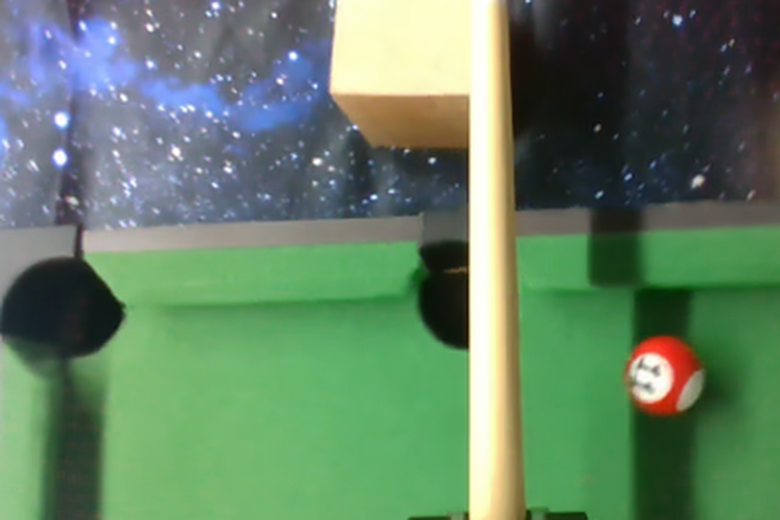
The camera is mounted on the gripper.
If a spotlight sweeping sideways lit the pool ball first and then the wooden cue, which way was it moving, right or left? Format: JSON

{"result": "left"}

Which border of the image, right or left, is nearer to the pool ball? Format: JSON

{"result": "right"}

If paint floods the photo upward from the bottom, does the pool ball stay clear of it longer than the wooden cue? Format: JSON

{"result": "yes"}

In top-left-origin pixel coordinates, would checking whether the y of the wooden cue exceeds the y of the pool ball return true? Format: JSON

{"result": "yes"}

